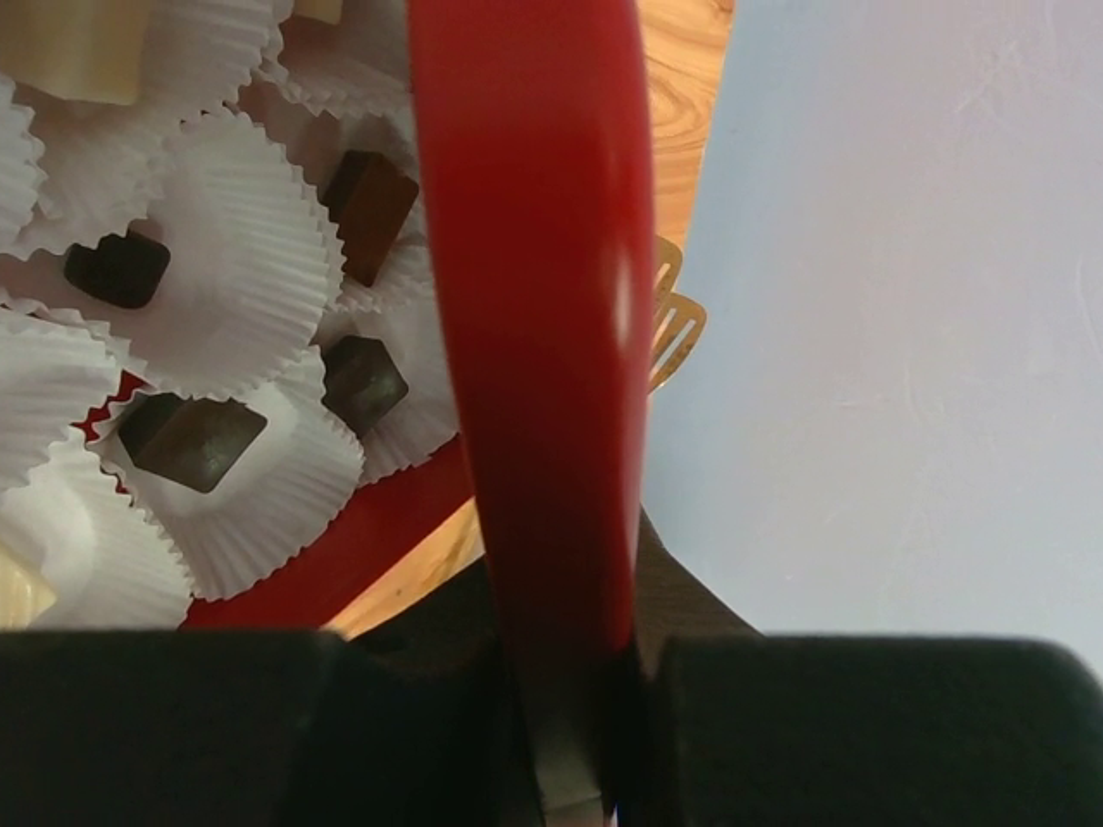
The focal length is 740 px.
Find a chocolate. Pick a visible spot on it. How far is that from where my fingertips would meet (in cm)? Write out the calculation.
Where the fingertips would meet: at (589, 507), depth ≈ 14.9 cm
Chocolate: at (186, 438), depth ≈ 19.3 cm
Forward = object depth − fingertip depth = 19.3 − 14.9 = 4.4 cm
Right of the fingertips ≈ -10.7 cm
Down from the fingertips ≈ -1.2 cm
Straight-line distance = √(forward² + right² + down²) = √(4.4² + (-10.7)² + (-1.2)²) = 11.6 cm
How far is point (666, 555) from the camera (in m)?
0.105
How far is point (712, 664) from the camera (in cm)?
3.3
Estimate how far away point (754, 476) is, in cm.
58.2
